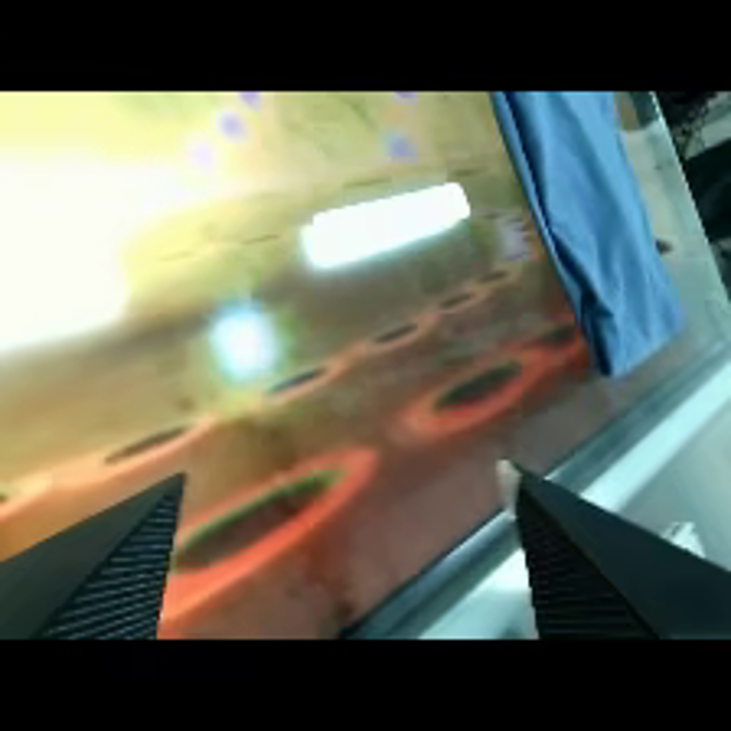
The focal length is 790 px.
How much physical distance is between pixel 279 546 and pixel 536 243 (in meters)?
0.424

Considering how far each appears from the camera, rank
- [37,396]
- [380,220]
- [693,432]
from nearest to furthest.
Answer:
[37,396] → [380,220] → [693,432]

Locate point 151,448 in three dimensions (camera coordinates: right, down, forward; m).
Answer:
(-0.108, 0.040, 0.447)

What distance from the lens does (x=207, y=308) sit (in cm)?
48.8

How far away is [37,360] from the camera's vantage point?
16.12 inches

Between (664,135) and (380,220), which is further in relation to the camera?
(664,135)

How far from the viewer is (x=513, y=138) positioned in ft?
2.478

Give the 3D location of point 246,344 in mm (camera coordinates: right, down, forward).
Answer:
(-61, -22, 505)

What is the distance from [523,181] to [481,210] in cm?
8.0

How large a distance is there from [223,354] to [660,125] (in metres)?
0.764

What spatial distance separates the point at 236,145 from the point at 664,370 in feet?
1.985

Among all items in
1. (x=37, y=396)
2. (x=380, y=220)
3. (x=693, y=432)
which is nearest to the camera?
(x=37, y=396)

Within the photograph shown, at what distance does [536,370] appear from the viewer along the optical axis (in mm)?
730

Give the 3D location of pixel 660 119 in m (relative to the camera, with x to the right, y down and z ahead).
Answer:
(0.412, -0.334, 1.008)

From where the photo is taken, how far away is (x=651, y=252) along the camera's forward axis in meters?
0.843

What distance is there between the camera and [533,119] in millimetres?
759

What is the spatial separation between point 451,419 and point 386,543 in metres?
0.127

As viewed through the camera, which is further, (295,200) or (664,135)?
(664,135)

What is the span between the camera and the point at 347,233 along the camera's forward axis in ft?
1.864

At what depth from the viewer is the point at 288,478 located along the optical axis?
0.512 metres

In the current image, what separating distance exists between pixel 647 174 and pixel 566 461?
1.349 ft

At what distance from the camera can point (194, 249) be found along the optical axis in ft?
1.583

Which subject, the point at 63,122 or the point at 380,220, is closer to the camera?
the point at 63,122
